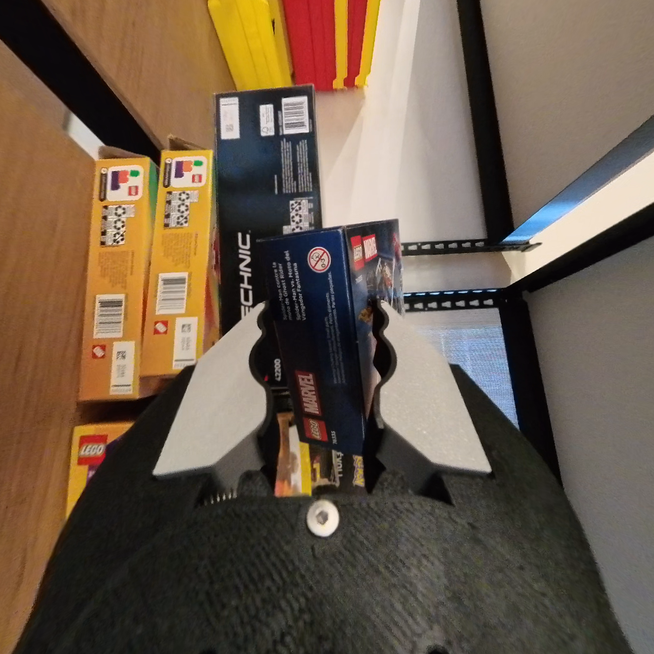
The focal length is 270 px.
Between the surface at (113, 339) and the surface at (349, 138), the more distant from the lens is the surface at (349, 138).
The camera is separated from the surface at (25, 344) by 16.8 centimetres.
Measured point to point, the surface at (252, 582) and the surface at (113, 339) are 22.0 centimetres apart.
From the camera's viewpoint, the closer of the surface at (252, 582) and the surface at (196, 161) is the surface at (252, 582).
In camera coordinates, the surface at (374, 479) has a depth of 25.8 centimetres.
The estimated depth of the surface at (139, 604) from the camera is 4.1 centimetres.
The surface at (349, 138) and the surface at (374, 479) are 77.8 centimetres apart.
